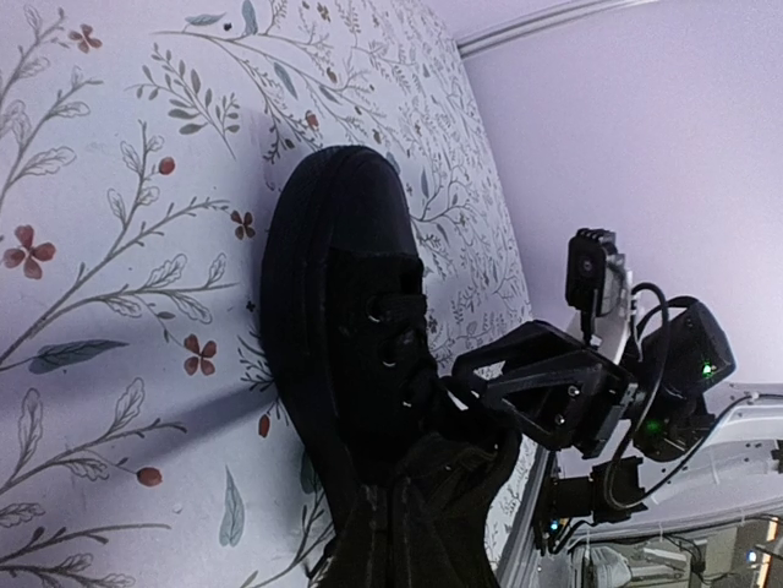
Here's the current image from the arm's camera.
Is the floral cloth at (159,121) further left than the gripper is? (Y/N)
Y
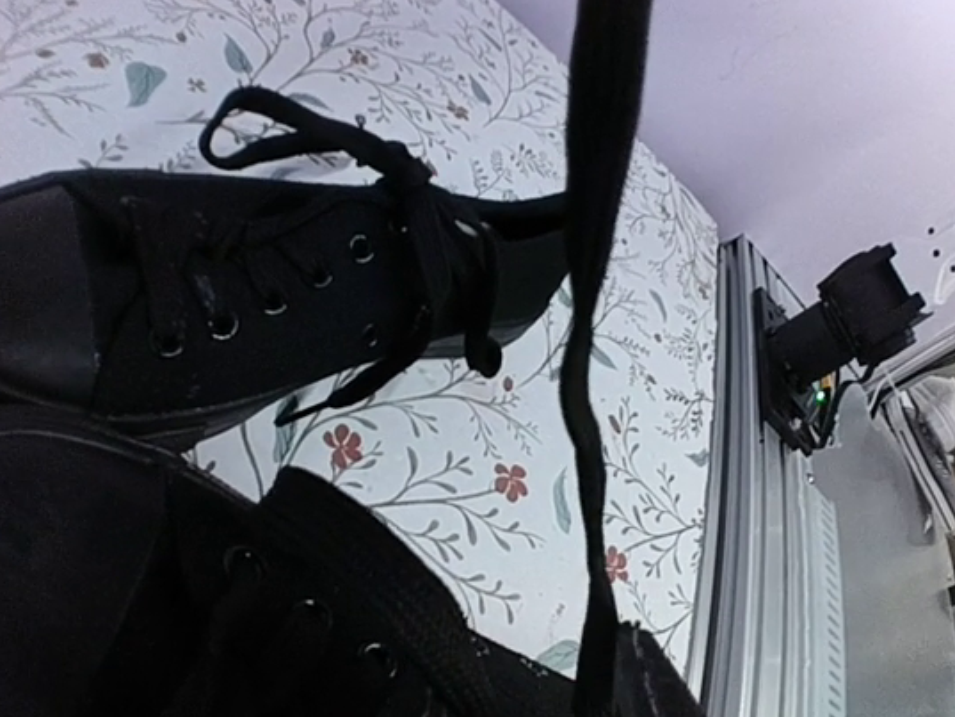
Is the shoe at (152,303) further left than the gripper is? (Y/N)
Y
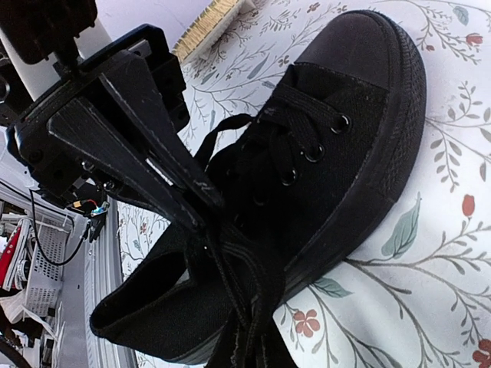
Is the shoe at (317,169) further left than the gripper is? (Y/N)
N
